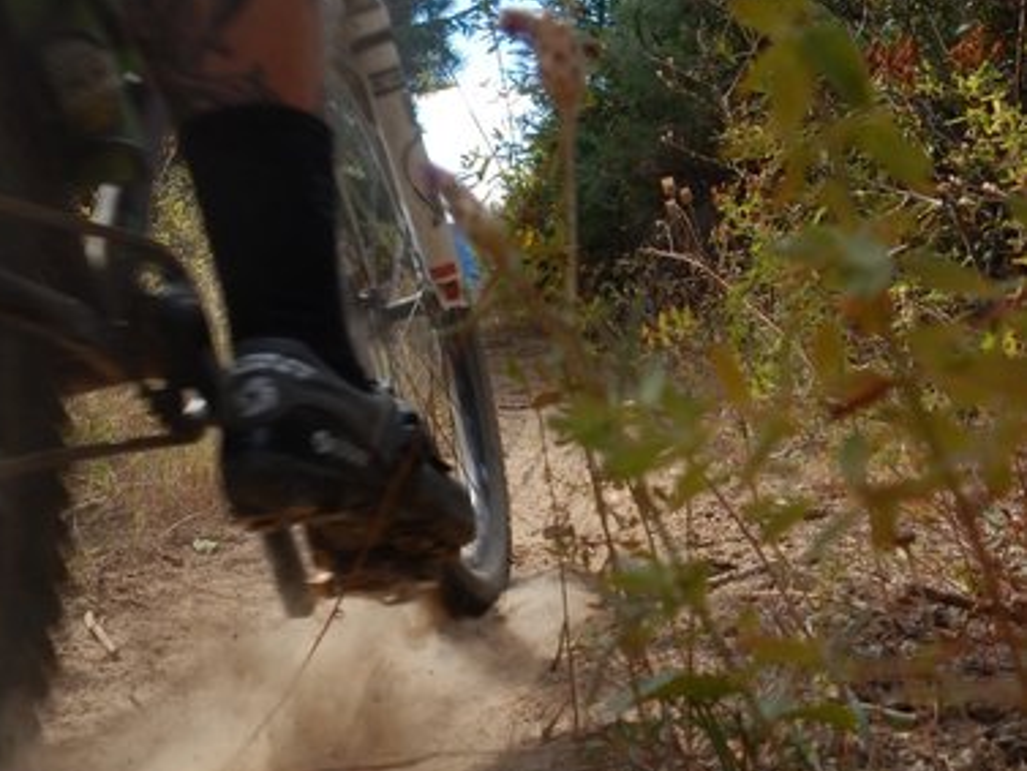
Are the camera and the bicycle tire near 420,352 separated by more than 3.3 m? nope
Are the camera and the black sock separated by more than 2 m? nope
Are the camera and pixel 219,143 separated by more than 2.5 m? nope
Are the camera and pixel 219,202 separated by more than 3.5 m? nope
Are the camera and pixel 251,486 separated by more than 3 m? nope
